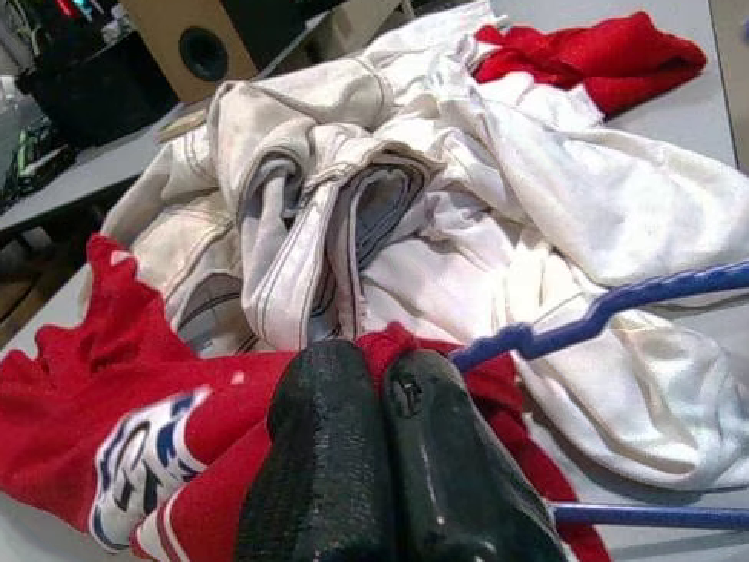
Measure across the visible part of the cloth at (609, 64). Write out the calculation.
Actual span ≈ 17.1 cm
Edges: (476, 76), (704, 57)
Span in the image = √((704 − 476)² + (76 − 57)²) = 229 px
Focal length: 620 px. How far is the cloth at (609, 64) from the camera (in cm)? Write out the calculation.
Depth = focal length × actual span / span in the image = 620 × 17.1 / 229 = 46.3 cm
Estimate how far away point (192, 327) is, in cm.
42.4
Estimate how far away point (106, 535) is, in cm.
25.9
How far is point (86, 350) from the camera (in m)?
0.497
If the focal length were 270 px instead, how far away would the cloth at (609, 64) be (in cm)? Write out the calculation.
Depth = focal length × actual span / span in the image = 270 × 17.1 / 229 = 20.2 cm
